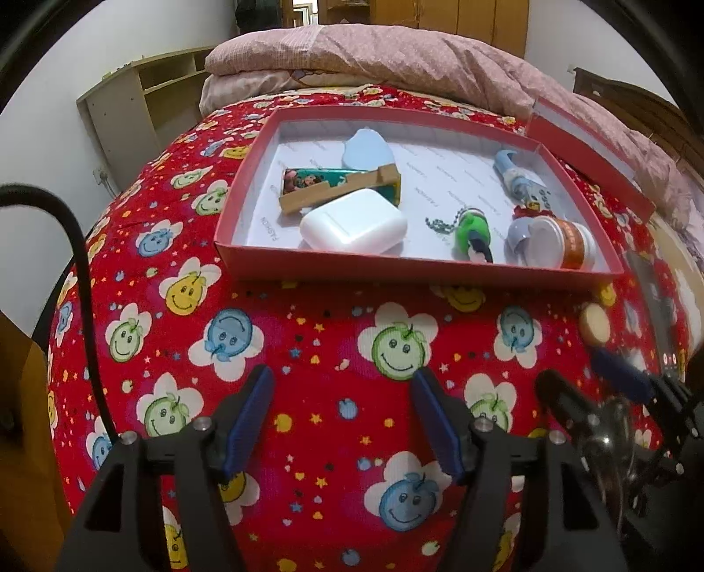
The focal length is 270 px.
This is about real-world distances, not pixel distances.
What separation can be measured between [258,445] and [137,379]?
80 millimetres

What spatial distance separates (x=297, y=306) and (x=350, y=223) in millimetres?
51

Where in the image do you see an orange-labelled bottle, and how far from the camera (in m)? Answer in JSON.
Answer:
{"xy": [555, 242], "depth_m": 0.122}

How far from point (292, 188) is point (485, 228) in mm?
124

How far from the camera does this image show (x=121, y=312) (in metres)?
0.133

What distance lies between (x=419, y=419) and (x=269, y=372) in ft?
0.234

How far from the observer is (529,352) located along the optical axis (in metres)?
0.125

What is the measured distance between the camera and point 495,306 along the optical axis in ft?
0.454

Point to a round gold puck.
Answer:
(594, 324)

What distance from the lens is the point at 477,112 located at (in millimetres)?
380

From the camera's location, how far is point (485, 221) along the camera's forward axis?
144mm

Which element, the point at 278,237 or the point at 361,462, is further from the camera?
the point at 278,237

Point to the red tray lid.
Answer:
(590, 154)

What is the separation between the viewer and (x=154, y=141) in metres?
0.830

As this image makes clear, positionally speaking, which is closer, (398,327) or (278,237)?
(398,327)

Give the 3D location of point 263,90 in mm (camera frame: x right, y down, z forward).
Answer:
(-200, -543, 518)

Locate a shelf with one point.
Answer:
(132, 110)

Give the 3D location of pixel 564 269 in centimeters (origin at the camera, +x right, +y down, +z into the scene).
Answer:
(12.8, -1.8, 11.5)

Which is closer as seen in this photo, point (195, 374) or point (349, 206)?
point (195, 374)

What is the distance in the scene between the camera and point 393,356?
12.6 centimetres

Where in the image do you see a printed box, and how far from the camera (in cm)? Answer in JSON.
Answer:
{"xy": [339, 185], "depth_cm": 16.0}

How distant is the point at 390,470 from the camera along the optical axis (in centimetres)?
10.1

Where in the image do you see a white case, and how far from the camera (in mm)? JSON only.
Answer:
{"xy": [352, 227], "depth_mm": 136}
